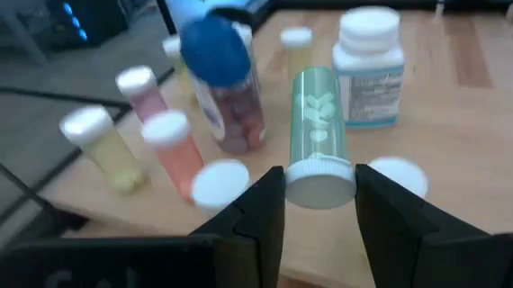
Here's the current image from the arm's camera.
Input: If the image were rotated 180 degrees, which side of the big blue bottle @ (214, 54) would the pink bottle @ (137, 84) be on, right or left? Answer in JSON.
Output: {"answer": "right"}
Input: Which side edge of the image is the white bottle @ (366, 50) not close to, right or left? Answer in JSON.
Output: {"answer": "left"}
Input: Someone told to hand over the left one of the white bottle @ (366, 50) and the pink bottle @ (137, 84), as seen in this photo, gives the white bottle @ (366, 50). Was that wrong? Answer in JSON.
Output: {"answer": "yes"}
